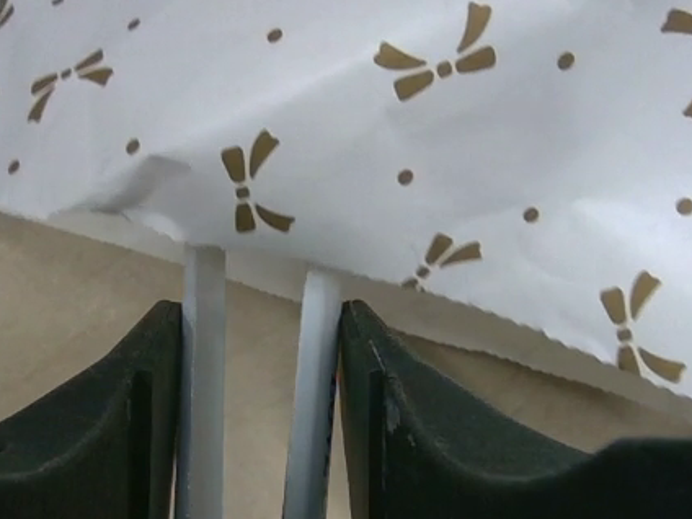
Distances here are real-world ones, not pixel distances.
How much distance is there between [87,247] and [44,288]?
0.068 ft

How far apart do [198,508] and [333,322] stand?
0.041 metres

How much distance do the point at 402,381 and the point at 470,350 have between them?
0.364 feet

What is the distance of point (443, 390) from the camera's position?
100mm

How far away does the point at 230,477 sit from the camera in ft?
0.723

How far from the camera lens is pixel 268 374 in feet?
0.723

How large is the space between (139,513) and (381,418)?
34 millimetres

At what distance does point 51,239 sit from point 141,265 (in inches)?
1.37

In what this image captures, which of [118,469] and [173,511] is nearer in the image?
[118,469]

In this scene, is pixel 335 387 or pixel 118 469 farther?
pixel 335 387

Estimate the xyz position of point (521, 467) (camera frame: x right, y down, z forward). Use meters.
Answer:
(0.017, 0.020, 0.070)

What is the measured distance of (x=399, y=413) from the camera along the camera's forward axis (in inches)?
3.53

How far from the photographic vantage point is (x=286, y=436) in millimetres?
219

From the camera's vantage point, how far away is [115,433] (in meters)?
0.080

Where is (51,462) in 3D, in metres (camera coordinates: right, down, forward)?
(-0.027, 0.019, 0.062)

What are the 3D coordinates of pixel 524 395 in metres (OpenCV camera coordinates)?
(0.051, 0.039, 0.210)

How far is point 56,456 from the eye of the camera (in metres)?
0.067

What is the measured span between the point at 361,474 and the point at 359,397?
1.2cm

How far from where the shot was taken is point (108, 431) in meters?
0.079

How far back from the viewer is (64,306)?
230 millimetres
